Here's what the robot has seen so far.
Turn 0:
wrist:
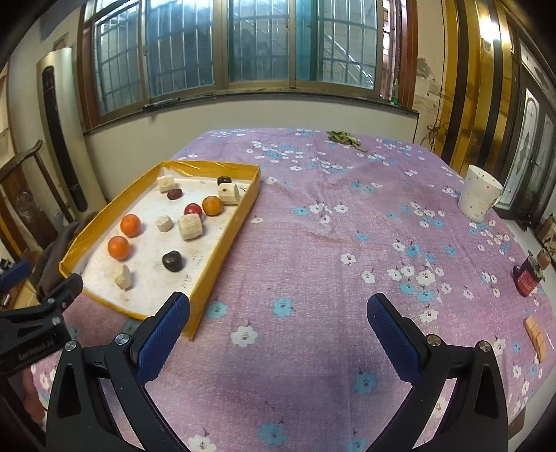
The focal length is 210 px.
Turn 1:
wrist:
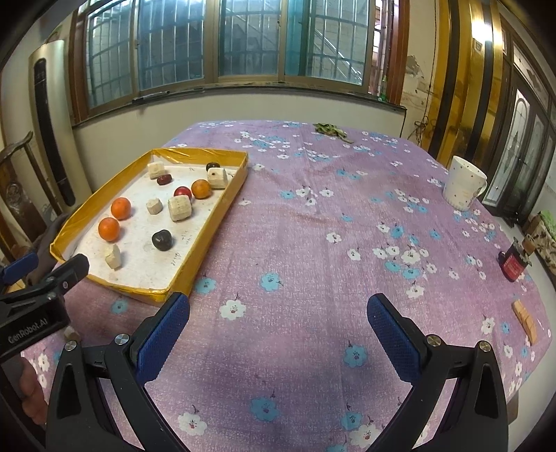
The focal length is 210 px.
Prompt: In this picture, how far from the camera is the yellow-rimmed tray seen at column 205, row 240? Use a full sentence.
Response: The yellow-rimmed tray seen at column 205, row 240 sits 23 cm from the camera.

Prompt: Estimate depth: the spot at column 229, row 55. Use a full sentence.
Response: From where the picture was taken, the spot at column 229, row 55 is about 109 cm away.

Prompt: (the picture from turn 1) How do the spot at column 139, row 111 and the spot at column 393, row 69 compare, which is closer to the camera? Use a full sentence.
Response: Between the spot at column 393, row 69 and the spot at column 139, row 111, the nearer to the camera turns out to be the spot at column 393, row 69.

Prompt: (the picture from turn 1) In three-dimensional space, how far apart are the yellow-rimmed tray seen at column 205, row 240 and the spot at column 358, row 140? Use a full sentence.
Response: The spot at column 358, row 140 lies at a distance from the yellow-rimmed tray seen at column 205, row 240 of about 61 cm.

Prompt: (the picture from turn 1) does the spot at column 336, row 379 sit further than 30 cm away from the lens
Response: no

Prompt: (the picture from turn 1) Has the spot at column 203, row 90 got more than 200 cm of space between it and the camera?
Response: no

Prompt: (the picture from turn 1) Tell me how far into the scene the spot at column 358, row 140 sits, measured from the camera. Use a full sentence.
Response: The distance from the camera to the spot at column 358, row 140 is 62 cm.

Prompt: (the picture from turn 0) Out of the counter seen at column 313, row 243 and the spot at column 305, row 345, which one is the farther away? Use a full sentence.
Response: Seen from the camera, of the counter seen at column 313, row 243 and the spot at column 305, row 345 the further one is the counter seen at column 313, row 243.

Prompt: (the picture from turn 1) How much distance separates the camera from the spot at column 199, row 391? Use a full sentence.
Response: From the lens, the spot at column 199, row 391 is about 13 cm away.

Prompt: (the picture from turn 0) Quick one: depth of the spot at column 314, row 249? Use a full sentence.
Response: The camera sees the spot at column 314, row 249 at a depth of 27 cm.

